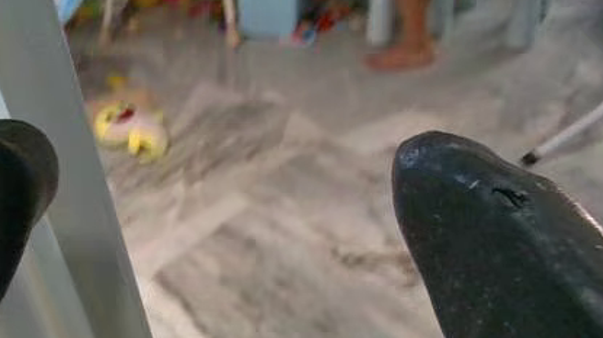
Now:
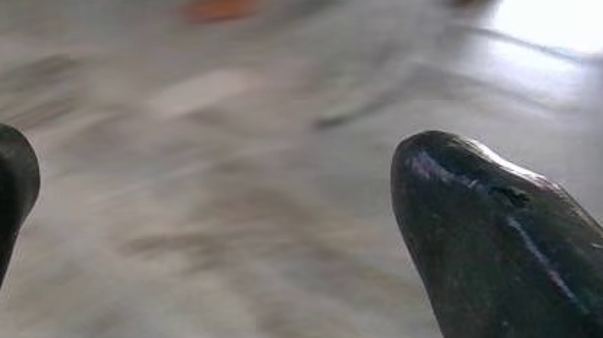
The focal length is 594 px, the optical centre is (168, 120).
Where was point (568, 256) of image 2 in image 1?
on the gripper
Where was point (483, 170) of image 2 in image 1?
on the gripper
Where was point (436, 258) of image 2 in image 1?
on the gripper
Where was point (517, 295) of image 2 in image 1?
on the gripper
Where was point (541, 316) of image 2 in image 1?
on the gripper
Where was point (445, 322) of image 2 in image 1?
on the gripper
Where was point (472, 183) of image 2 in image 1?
on the gripper
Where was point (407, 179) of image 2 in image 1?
on the gripper
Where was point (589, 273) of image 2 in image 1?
on the gripper
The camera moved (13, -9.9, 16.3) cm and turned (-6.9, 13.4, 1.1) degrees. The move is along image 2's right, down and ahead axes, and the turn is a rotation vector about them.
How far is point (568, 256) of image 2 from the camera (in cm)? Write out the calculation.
In image 1: it moves with the camera, so can't triangulate
Depth by eye ≈ 6.2 cm
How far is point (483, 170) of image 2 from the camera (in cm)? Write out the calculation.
In image 1: it moves with the camera, so can't triangulate
Depth by eye ≈ 7.8 cm
